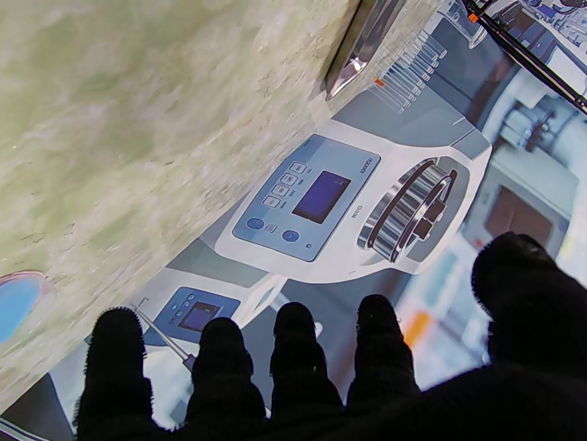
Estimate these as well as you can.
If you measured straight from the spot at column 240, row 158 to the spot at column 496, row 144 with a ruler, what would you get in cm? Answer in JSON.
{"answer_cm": 82.9}
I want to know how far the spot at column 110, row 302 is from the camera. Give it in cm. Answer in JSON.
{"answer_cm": 43.1}
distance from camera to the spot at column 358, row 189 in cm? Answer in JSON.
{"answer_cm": 72.8}
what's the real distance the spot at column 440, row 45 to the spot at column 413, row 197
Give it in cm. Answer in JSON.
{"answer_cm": 59.7}
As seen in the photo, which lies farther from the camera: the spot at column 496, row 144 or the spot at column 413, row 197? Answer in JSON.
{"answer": "spot at column 496, row 144"}
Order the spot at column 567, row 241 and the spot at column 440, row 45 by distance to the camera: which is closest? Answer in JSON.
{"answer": "spot at column 567, row 241"}
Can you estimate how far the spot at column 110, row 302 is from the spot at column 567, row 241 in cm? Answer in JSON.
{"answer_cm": 103.4}
